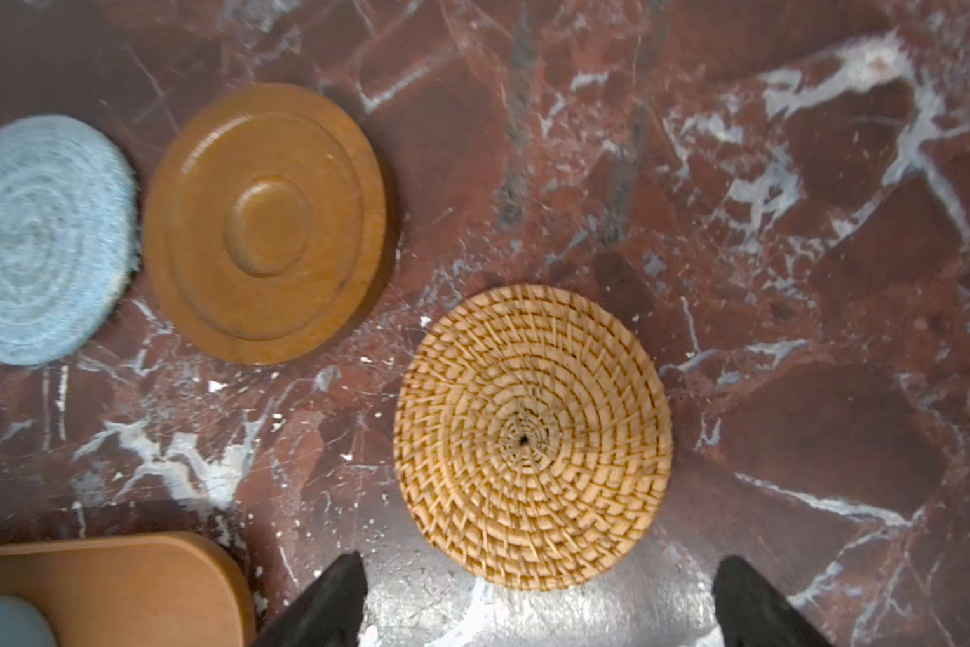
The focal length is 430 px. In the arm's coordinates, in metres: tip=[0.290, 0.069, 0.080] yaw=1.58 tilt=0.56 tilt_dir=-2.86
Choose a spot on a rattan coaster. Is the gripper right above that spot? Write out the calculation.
Rattan coaster: pixel (533, 420)
Spot straight below the gripper: (558, 486)
Error right in the image: about -0.009 m
Error up in the image: about 0.023 m
Image right, in the arm's axes = (cos(yaw), sin(yaw)) = (cos(1.58), sin(1.58)) = (-0.009, 1.000)
Image up, in the arm's axes = (-sin(yaw), cos(yaw)) = (-1.000, -0.009)
Move = error right * image right + error up * image up = -0.009 * (-0.009, 1.000) + 0.023 * (-1.000, -0.009) = (-0.023, -0.009) m
Goal = tip + move = (0.290, 0.069) + (-0.023, -0.009) = (0.267, 0.060) m
Distance to move = sqrt((-0.023)^2 + (-0.009)^2) = 0.025 m
Lined up (within 0.02 m)? 0.025 >= 0.02, so no
